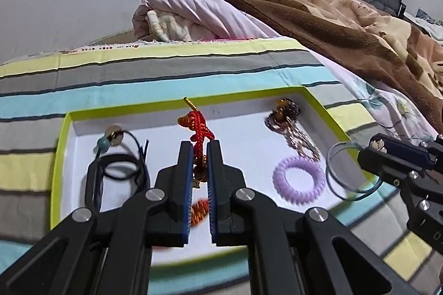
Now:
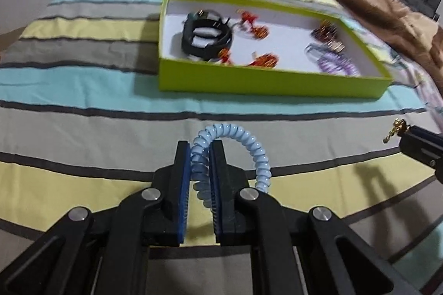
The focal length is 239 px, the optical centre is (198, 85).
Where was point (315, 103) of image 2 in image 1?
hidden
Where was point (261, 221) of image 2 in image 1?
on the gripper
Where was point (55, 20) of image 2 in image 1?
out of view
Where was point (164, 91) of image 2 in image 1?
hidden
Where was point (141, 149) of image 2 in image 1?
out of view
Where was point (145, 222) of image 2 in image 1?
on the gripper
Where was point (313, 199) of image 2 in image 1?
out of view
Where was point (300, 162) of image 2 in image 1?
out of view
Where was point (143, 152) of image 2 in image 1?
out of view
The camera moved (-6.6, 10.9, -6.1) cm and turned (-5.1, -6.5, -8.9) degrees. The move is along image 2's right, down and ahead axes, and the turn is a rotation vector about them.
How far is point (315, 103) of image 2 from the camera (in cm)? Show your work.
In image 1: hidden, so can't triangulate
Estimated depth ≈ 21.8 cm
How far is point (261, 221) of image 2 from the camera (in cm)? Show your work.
In image 1: it moves with the camera, so can't triangulate
Estimated depth ≈ 6.5 cm
